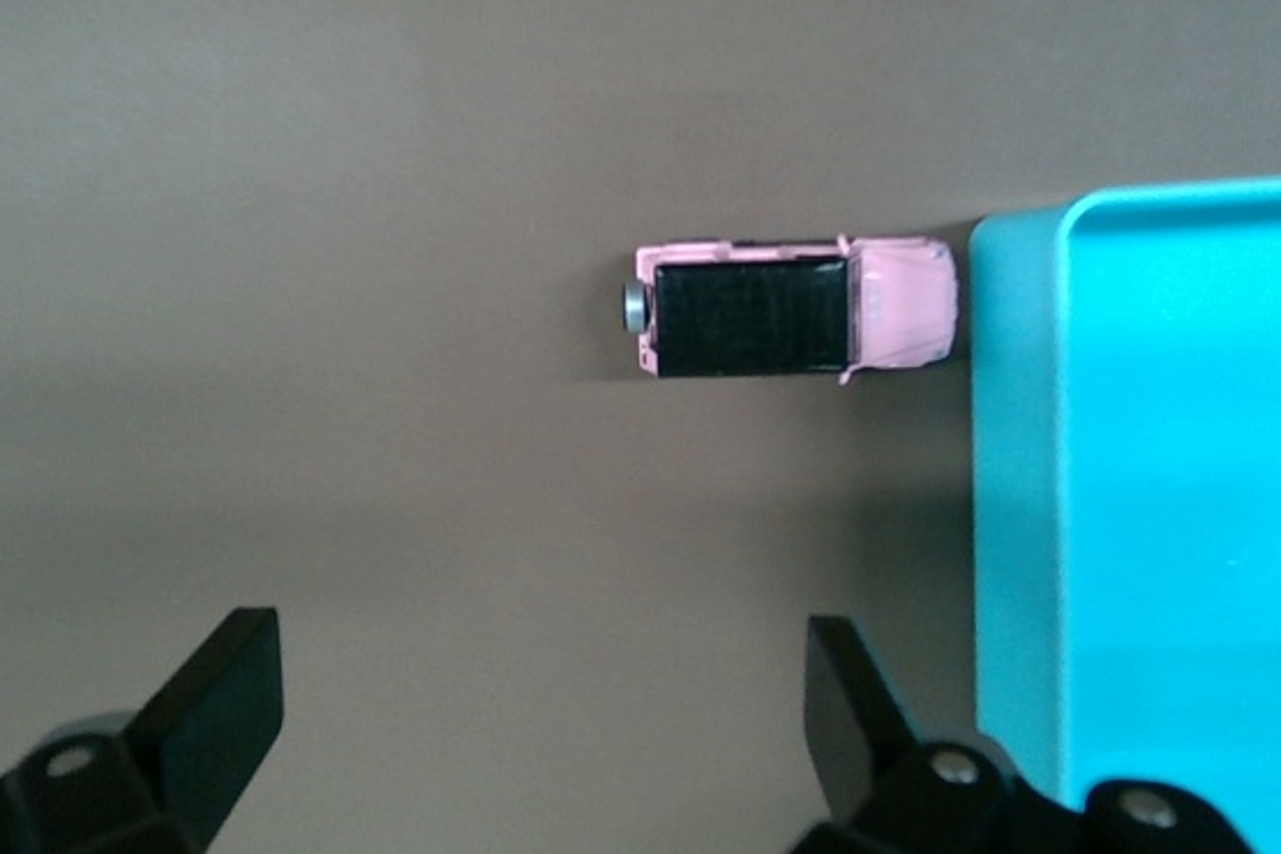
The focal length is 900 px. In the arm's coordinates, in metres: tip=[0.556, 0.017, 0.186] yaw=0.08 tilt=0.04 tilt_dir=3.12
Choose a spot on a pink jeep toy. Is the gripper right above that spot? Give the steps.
Pink jeep toy: at (848, 303)
Spot straight below the gripper: (590, 440)
Error right in the image ≈ 0.077 m
Error up in the image ≈ 0.048 m
Image right, in the arm's axes = (cos(yaw), sin(yaw)) = (cos(0.08), sin(0.08)) = (0.997, 0.080)
Image up, in the arm's axes = (-sin(yaw), cos(yaw)) = (-0.080, 0.997)
Move = error right · image right + error up · image up = 0.077 · (0.997, 0.080) + 0.048 · (-0.080, 0.997) = (0.073, 0.054) m
Target = tip + move = (0.556, 0.017) + (0.073, 0.054) = (0.629, 0.071) m
Length of the move = √(0.073² + 0.054²) = 0.091 m
Lined up (within 0.02 m)? 0.091 ≥ 0.02, so no
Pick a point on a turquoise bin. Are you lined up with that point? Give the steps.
Turquoise bin: at (1115, 635)
Spot straight below the gripper: (590, 440)
Error right in the image ≈ 0.183 m
Error up in the image ≈ -0.077 m
Image right, in the arm's axes = (cos(yaw), sin(yaw)) = (cos(0.08), sin(0.08)) = (0.997, 0.080)
Image up, in the arm's axes = (-sin(yaw), cos(yaw)) = (-0.080, 0.997)
Move = error right · image right + error up · image up = 0.183 · (0.997, 0.080) + (-0.077) · (-0.080, 0.997) = (0.189, -0.062) m
Target = tip + move = (0.556, 0.017) + (0.189, -0.062) = (0.745, -0.045) m
Length of the move = √(0.189² + (-0.062)²) = 0.199 m
Lined up (within 0.02 m)? 0.199 ≥ 0.02, so no
